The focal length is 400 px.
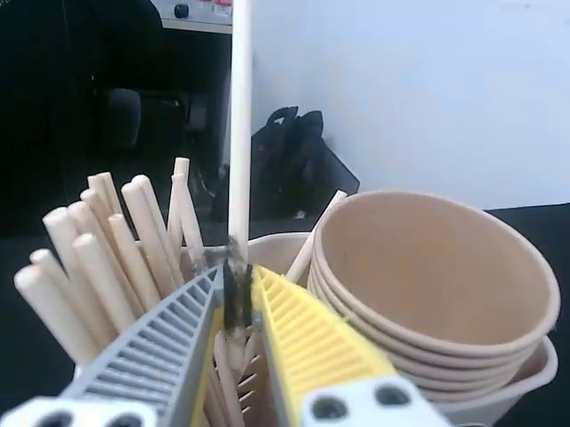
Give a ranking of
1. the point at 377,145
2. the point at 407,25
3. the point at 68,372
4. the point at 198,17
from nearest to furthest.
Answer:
the point at 68,372
the point at 407,25
the point at 377,145
the point at 198,17

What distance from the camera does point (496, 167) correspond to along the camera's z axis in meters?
0.685

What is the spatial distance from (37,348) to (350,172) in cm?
92.9

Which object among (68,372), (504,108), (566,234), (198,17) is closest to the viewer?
(68,372)

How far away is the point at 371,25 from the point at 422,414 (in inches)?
40.00

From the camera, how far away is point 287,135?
4.209 feet

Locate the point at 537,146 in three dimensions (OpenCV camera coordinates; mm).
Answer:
(398, -93, 616)

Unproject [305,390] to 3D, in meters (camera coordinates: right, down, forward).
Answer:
(0.006, 0.037, 0.082)

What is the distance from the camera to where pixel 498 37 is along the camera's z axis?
2.136ft

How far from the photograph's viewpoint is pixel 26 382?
259 mm

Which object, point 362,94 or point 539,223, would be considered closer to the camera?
point 539,223

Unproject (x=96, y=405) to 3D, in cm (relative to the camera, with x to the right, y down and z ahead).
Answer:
(-3.1, 3.4, 7.0)

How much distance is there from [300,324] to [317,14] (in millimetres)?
1222

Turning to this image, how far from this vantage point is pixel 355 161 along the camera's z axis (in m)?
1.104

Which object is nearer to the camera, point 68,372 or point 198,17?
point 68,372

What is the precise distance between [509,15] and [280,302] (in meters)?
0.710

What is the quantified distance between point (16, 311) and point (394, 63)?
843 mm

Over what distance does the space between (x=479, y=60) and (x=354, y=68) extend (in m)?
0.400

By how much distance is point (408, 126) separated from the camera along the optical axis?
2.890 ft

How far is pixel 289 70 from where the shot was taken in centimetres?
139.0

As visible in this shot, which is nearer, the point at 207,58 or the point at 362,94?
the point at 362,94

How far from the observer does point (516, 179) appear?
2.153 ft

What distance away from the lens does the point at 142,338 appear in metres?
0.093
